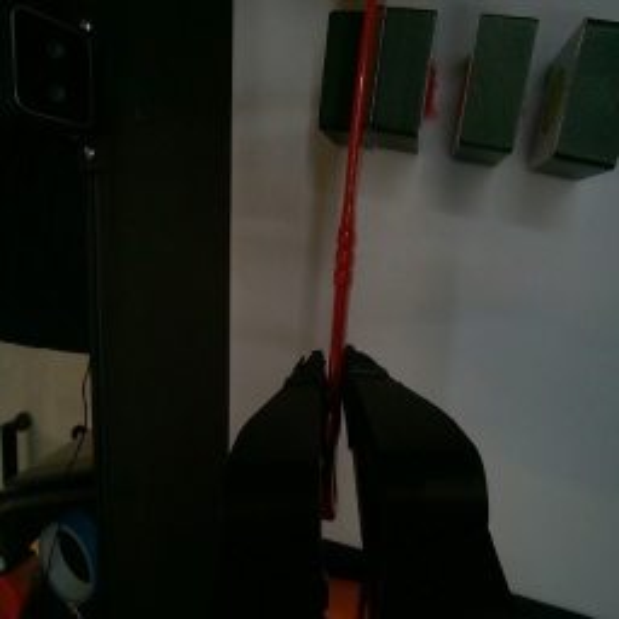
**Question:** Please determine how far apart pixel (562,540) and pixel (523,228) are. I need it in metres. No need to be exact.
**Answer:** 0.12 metres

**Question:** Estimate the real-world distance between pixel (564,308) and pixel (487,472). I need it in metres. No need to be exact.
**Answer:** 0.07 metres

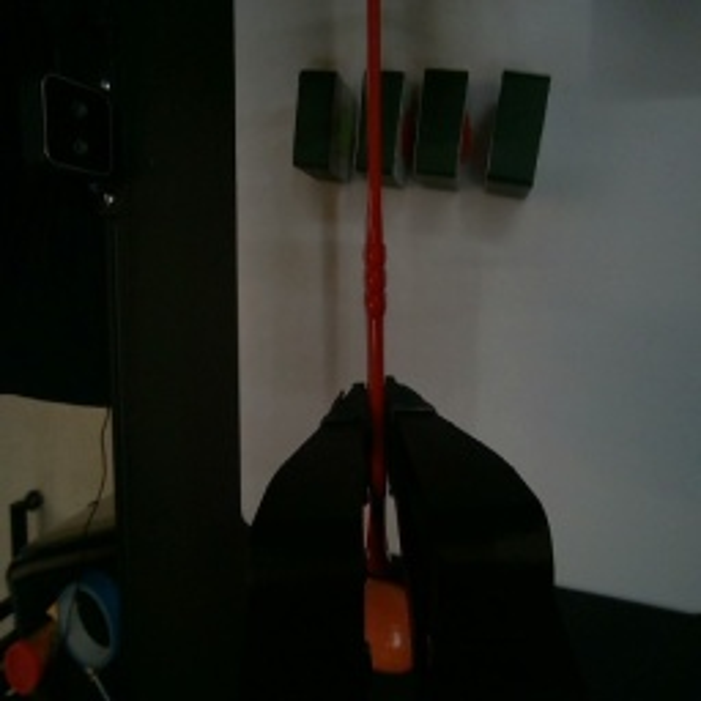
**Question:** Please determine how far apart pixel (620,529) and pixel (250,340) are. I need it in metres. No need to be exact.
**Answer:** 0.23 metres

**Question:** Estimate the real-world distance between pixel (450,551) and pixel (143,313). I need it in metres. No need to be exact.
**Answer:** 0.29 metres

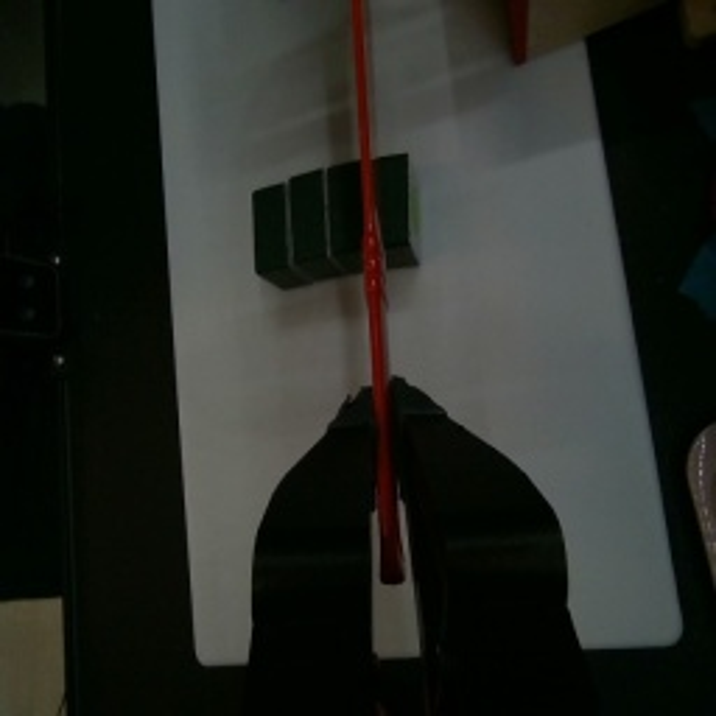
**Question:** Please determine how far apart pixel (552,79) and pixel (269,585) are. I need it in metres. No need to be exact.
**Answer:** 0.23 metres

**Question:** Estimate the real-world distance between pixel (644,253) and pixel (295,390). I need it in metres. No need to be exact.
**Answer:** 0.19 metres

